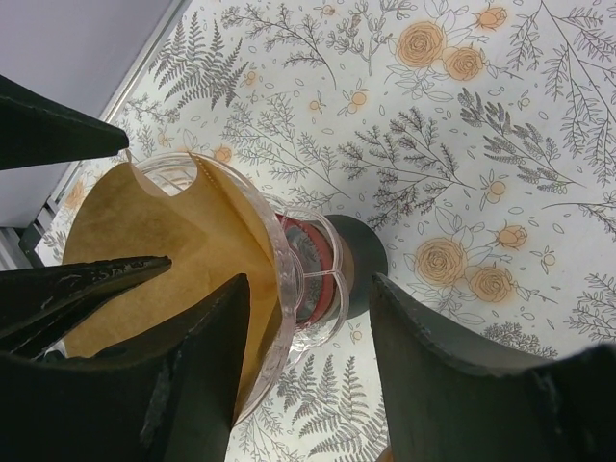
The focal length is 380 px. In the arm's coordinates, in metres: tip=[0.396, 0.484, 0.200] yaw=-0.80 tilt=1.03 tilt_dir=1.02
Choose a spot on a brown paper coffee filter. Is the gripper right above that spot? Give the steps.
Brown paper coffee filter: at (210, 231)
Going straight down, the gripper lands at: (392, 280)
Offset right in the image: about -0.037 m
Offset up in the image: about 0.022 m
Image right, in the arm's axes = (cos(yaw), sin(yaw)) = (cos(-0.80), sin(-0.80)) = (0.697, -0.717)
Image up, in the arm's axes = (-sin(yaw), cos(yaw)) = (0.717, 0.697)
Move = offset right * image right + offset up * image up = -0.037 * (0.697, -0.717) + 0.022 * (0.717, 0.697) = (-0.010, 0.042) m
New position = tip + move = (0.396, 0.484) + (-0.010, 0.042) = (0.386, 0.526) m
Length of the move = sqrt((-0.010)^2 + 0.042^2) = 0.043 m
Lined up (within 0.02 m)? 0.043 >= 0.02, so no
